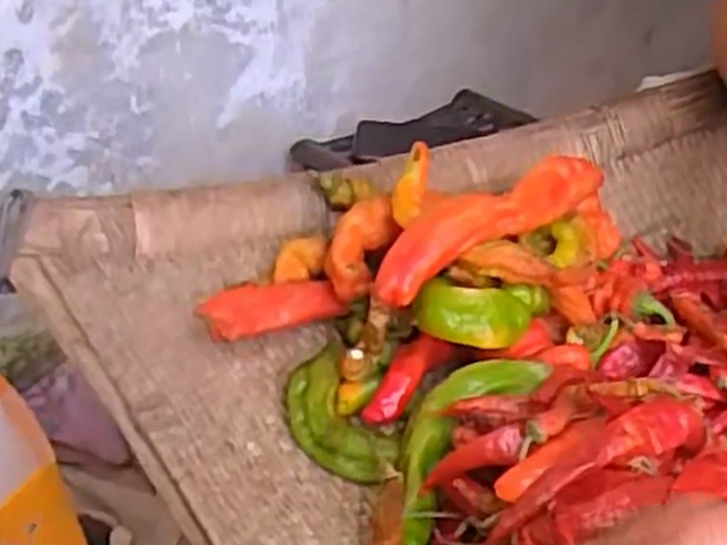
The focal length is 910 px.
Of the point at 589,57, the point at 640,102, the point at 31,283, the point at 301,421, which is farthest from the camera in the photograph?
the point at 589,57

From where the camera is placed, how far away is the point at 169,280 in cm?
54.1

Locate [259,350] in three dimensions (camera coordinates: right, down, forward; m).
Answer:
(-0.056, 0.043, 0.520)

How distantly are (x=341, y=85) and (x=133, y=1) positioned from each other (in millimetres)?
258

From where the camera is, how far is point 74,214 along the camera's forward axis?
530mm

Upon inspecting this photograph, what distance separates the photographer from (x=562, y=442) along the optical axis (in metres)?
0.382

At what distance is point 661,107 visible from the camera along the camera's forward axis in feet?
2.029

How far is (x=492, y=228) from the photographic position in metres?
0.475

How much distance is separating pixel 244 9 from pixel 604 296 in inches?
20.88

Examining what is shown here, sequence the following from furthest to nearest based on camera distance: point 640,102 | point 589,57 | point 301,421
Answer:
point 589,57, point 640,102, point 301,421

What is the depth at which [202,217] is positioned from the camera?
542mm

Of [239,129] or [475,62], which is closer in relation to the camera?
[239,129]

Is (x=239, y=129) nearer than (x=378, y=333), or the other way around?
(x=378, y=333)

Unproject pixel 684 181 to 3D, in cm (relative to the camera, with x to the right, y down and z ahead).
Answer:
(23.2, -6.6, 63.1)

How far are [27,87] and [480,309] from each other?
20.80 inches

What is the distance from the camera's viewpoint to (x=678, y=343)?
50.7 centimetres

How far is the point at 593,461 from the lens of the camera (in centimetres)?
35.9

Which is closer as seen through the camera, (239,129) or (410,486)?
(410,486)

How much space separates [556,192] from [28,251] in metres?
0.290

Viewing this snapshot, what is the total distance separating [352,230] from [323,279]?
0.037 meters

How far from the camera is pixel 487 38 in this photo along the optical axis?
1118 mm

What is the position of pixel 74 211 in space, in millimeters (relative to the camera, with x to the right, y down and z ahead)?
(-159, -35, 532)

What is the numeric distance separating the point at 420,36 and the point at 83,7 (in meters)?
0.380
